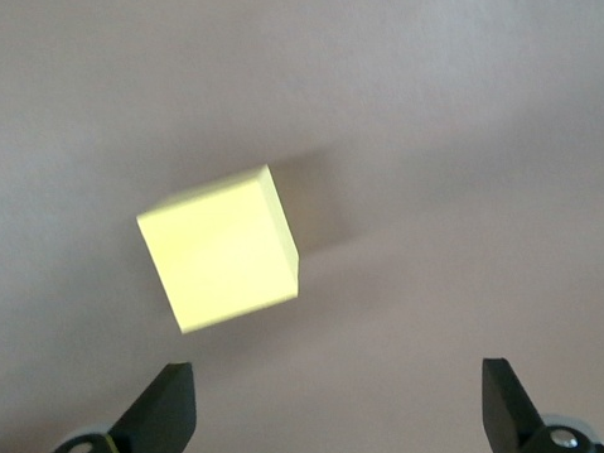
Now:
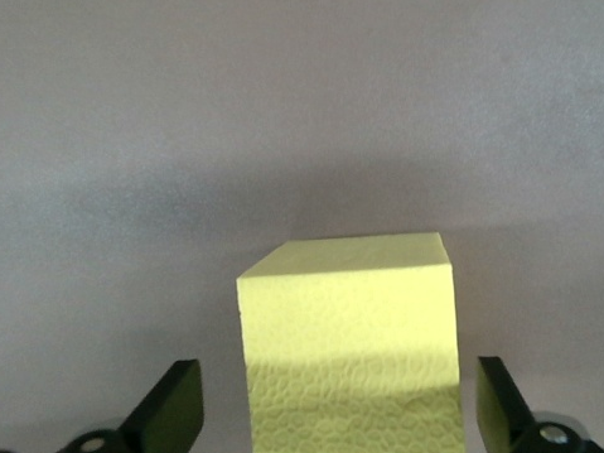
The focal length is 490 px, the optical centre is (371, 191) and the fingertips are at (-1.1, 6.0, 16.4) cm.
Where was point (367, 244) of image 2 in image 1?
[219, 182]
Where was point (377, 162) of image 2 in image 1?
[215, 129]
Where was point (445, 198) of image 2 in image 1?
[265, 143]
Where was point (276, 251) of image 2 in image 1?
[161, 199]
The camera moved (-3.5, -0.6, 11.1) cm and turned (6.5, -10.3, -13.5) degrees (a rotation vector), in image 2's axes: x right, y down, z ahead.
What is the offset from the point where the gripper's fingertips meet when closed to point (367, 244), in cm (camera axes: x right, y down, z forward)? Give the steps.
In image 1: (219, 182)
Lens distortion: small
With the camera's turn undone = (219, 182) rotated by (-6.5, 10.3, 13.5) degrees = (310, 213)
Parallax in x = 310 - 367 = -57 px
Pixels from centre = 310 - 371 = -61 px
Depth = (focal length × move right - pixels from centre × move ahead) / parallax = (490 × (-3.5) - (-61) × 11.1) / (-57) = (-1715 - (-677.1)) / (-57) = -1037.9 / (-57) = 18.2 cm
Right of the camera = (x - centre x) × depth / focal length = (367 - 371) × 18.2 / 490 = -0.1 cm
Down from the camera = (y - centre y) × depth / focal length = (244 - 191) × 18.2 / 490 = 2.0 cm
Offset = (right, down, depth) - fingertips = (-0.1, 2.0, 18.2) - (-1.1, 6.0, 16.4) = (1.0, -4.0, 1.8) cm
Between the fingers? no
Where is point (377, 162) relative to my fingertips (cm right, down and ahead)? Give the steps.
In image 1: (215, 129)
Lens distortion: small
With the camera's turn undone = (215, 129) rotated by (-6.5, 10.3, 13.5) degrees = (319, 163)
Parallax in x = 319 - 377 = -58 px
Pixels from centre = 319 - 371 = -52 px
Depth = (focal length × move right - pixels from centre × move ahead) / parallax = (490 × (-3.5) - (-52) × 11.1) / (-58) = (-1715 - (-577.2)) / (-58) = -1137.8 / (-58) = 19.6 cm
Right of the camera = (x - centre x) × depth / focal length = (377 - 371) × 19.6 / 490 = 0.2 cm
Down from the camera = (y - centre y) × depth / focal length = (162 - 191) × 19.6 / 490 = -1.2 cm
Offset = (right, down, depth) - fingertips = (0.2, -1.2, 19.6) - (-1.1, 6.0, 16.4) = (1.3, -7.2, 3.2) cm
Between the fingers? no
